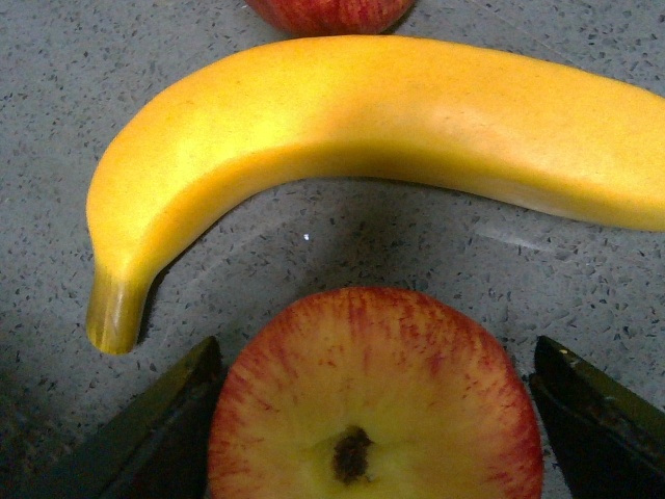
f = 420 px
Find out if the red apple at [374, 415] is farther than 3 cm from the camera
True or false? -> True.
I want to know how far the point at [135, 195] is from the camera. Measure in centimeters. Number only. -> 12.1
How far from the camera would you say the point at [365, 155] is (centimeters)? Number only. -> 11.6
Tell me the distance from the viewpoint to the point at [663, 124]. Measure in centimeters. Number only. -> 10.0
